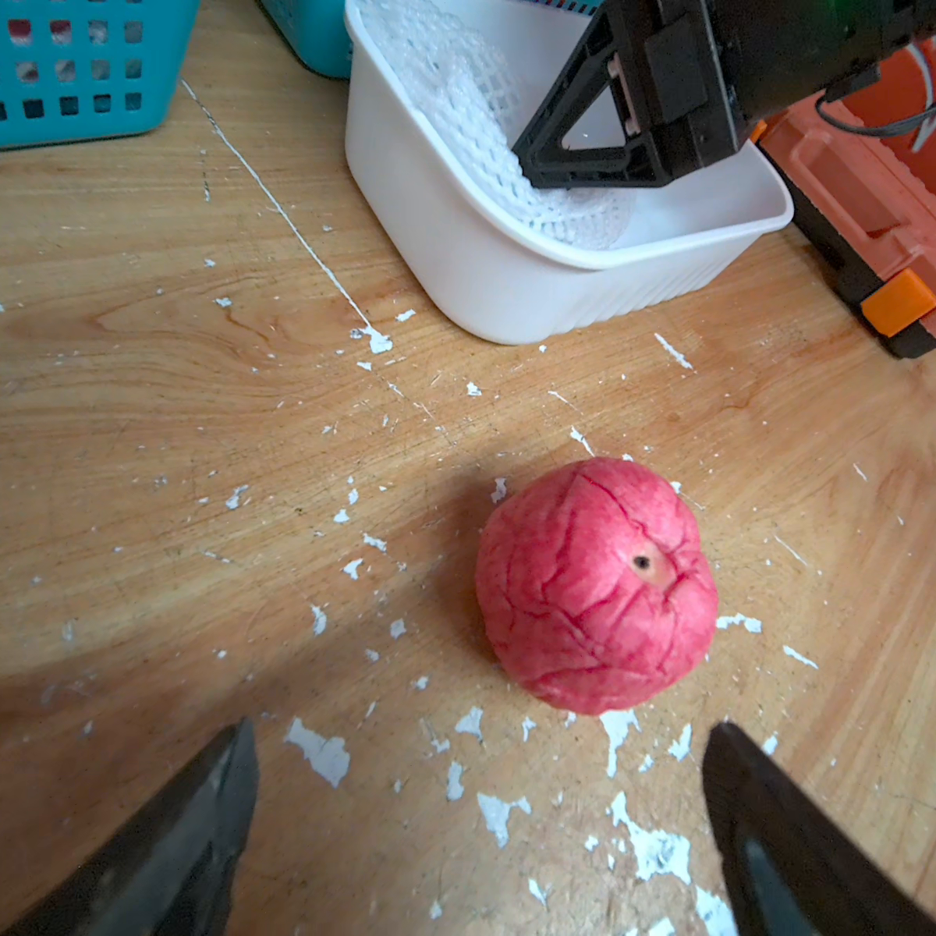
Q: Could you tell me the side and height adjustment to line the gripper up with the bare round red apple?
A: Right by 2.7 cm; up by 0.3 cm.
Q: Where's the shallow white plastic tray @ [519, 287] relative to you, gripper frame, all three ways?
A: Right by 1.4 cm; up by 5.0 cm; forward by 14.6 cm.
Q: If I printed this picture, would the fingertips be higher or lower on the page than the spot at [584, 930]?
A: Higher.
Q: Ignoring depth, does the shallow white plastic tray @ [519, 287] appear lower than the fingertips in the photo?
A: No.
